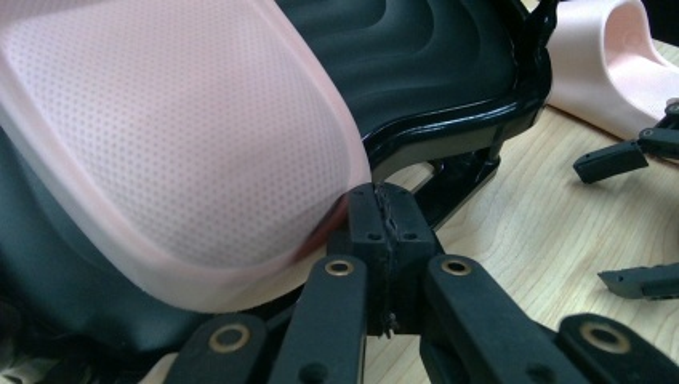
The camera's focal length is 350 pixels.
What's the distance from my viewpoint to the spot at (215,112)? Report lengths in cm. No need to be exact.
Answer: Approx. 10 cm.
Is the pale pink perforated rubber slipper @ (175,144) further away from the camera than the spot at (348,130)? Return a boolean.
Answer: False
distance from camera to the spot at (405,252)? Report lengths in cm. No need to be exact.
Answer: Approx. 8 cm.
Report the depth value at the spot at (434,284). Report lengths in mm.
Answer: Approx. 68 mm.
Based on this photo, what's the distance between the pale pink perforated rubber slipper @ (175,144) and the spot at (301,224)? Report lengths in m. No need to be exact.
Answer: Approx. 0.04 m.
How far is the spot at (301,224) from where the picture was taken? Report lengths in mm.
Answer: Approx. 102 mm.
